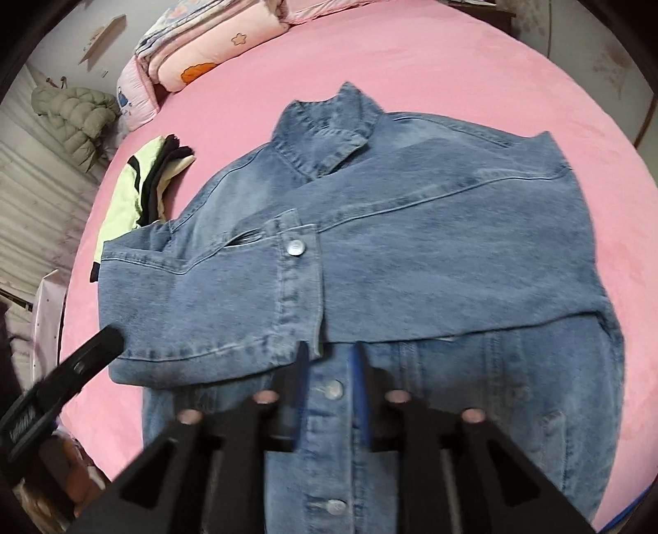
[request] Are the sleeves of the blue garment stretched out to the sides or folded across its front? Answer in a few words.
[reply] folded across the front
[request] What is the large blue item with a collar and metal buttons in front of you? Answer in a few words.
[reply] a denim jacket
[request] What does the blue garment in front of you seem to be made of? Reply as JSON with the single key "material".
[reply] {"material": "denim"}
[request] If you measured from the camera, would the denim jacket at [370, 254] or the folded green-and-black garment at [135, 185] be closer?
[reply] denim jacket
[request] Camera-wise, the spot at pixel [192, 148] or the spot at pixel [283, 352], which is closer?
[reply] spot at pixel [283, 352]
